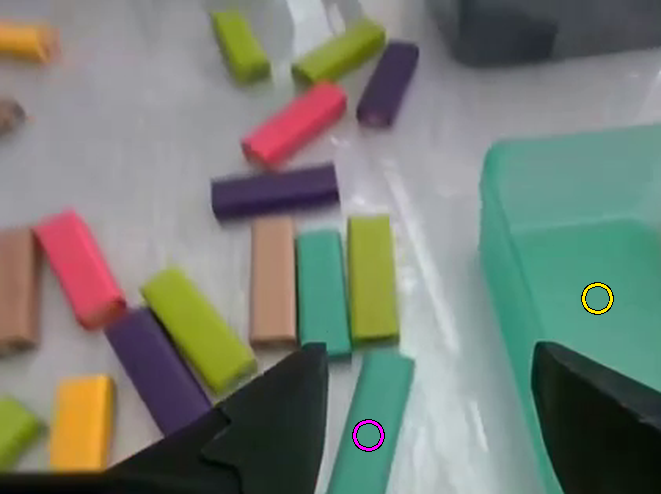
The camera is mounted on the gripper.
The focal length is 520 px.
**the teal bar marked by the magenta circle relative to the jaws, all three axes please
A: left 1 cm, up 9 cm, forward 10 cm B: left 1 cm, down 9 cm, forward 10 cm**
B: left 1 cm, down 9 cm, forward 10 cm

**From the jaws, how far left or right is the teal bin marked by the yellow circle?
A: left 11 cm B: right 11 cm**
B: right 11 cm

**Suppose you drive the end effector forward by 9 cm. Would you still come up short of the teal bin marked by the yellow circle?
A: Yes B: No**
A: Yes

